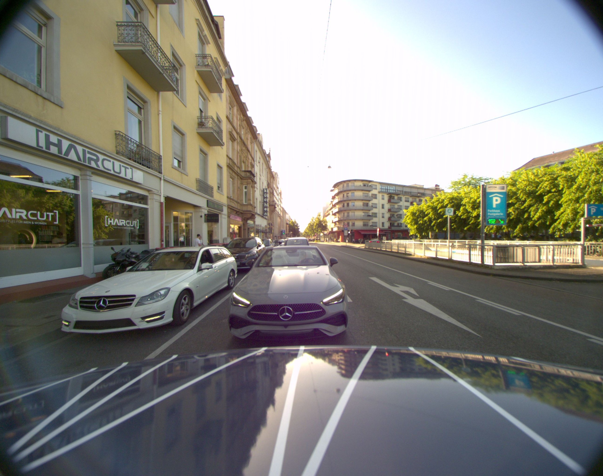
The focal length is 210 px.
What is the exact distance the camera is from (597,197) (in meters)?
13.2

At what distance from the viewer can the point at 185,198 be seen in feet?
40.2

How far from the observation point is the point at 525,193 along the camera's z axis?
18.2 meters

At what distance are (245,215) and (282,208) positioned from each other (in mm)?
55704

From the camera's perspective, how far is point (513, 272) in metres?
9.33

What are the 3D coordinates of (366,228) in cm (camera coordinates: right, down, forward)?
(1805, -344, 6034)

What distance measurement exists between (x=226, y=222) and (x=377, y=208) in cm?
5408

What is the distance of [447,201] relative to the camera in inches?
1087

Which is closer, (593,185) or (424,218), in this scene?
(593,185)

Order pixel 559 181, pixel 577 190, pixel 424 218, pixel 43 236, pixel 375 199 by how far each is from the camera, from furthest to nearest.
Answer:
pixel 375 199 > pixel 424 218 > pixel 559 181 > pixel 577 190 > pixel 43 236

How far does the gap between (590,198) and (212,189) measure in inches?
982

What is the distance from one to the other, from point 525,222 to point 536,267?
1366 cm

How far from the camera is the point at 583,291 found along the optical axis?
21.2 feet

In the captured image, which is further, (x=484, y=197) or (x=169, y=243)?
(x=169, y=243)

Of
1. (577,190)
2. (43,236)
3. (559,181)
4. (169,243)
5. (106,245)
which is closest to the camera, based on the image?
(43,236)

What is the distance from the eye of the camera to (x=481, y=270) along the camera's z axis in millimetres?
9894

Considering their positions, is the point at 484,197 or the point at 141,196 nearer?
the point at 141,196

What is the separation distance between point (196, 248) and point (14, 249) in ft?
22.1

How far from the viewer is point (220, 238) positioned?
59.0 feet

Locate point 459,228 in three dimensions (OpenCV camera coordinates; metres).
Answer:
(20.66, -1.56, 27.92)

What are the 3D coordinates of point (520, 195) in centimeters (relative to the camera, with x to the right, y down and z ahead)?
(1909, -397, 1857)

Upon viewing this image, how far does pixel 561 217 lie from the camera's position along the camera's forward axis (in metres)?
14.9

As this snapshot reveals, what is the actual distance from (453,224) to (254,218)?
2487cm
